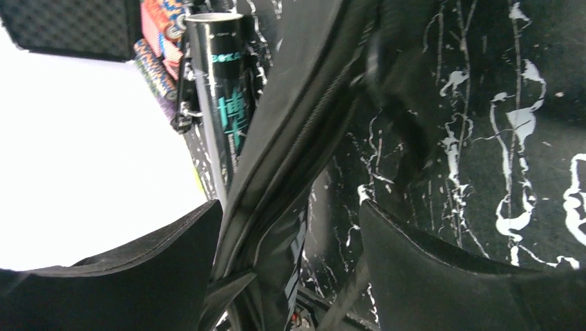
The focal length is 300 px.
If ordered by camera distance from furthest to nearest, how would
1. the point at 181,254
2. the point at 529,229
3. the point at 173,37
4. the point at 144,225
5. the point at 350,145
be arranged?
the point at 144,225
the point at 173,37
the point at 350,145
the point at 529,229
the point at 181,254

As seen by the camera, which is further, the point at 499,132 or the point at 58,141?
the point at 58,141

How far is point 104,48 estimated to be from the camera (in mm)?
628

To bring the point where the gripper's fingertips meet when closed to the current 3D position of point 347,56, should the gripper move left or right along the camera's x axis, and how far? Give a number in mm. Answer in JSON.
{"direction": "right", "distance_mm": 30}

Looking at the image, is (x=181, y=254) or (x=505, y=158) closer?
(x=181, y=254)

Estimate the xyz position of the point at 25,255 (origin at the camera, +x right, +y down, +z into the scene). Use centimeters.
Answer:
(-53.9, 17.5, 59.4)

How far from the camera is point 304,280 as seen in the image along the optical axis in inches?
19.57

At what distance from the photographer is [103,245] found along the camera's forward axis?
0.675m

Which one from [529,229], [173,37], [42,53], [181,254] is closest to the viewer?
[181,254]

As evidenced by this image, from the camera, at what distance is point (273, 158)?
7.25 inches

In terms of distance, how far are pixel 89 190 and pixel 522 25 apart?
0.773m

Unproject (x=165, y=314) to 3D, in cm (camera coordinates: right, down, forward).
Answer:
(-3.7, 4.2, 8.6)

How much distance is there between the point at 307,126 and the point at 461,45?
116 mm

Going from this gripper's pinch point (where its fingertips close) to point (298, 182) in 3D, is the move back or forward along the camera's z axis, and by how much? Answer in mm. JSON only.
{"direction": "forward", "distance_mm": 59}

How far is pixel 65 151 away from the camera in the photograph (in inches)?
24.82

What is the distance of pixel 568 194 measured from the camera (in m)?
0.178

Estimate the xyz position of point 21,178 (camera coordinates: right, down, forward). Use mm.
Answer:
(-542, 19, 589)

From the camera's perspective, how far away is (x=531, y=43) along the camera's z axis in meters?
0.165

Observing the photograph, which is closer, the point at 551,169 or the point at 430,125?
the point at 551,169

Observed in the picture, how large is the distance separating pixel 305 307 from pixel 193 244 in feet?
1.585

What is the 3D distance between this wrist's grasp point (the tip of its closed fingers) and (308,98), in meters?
0.061

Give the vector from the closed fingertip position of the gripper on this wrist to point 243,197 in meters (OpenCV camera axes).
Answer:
(-0.031, -0.001, 0.050)

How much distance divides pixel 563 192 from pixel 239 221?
20.4 cm

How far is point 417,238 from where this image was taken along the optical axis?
95 millimetres

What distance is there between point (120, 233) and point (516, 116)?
77.1 centimetres

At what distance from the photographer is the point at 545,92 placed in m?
0.168

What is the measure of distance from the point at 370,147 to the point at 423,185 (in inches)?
2.36
